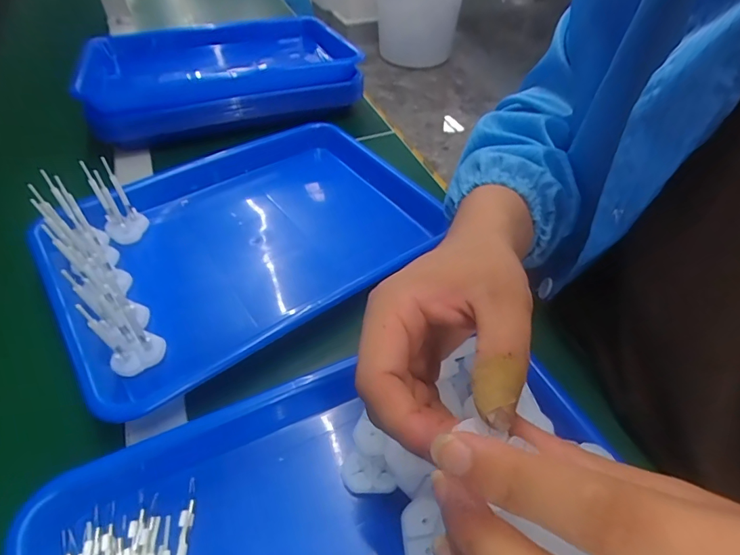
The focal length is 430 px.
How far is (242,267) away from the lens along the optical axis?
39.7 centimetres

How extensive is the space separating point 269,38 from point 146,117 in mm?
287

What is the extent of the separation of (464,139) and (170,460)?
1922mm

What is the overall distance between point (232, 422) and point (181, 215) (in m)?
0.249

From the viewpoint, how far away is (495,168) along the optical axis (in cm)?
30.4

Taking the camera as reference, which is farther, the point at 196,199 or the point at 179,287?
the point at 196,199

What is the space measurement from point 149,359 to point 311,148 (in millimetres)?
309

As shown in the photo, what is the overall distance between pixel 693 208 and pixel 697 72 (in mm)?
75

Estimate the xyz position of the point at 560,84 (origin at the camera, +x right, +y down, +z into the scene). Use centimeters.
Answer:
(15.1, -15.3, 34.2)

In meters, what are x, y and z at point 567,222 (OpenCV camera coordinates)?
(0.147, -0.041, 0.323)

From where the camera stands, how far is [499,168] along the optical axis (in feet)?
0.993

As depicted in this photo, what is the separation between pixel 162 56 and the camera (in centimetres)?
61.9

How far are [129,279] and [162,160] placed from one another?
0.233 m

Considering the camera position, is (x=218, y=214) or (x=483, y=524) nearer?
(x=483, y=524)

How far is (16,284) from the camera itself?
0.775m

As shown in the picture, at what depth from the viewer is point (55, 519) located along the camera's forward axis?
0.798ft

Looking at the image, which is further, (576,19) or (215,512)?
(576,19)

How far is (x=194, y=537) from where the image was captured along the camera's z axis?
250 millimetres

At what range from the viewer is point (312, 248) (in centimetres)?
41.8

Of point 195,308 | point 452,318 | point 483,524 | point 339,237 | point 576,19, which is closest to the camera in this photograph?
point 483,524

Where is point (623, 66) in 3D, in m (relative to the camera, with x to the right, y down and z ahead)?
(0.149, -0.124, 0.253)

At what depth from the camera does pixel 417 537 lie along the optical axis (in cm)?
24.1

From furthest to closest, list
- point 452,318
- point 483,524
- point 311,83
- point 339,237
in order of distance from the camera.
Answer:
point 311,83, point 339,237, point 452,318, point 483,524
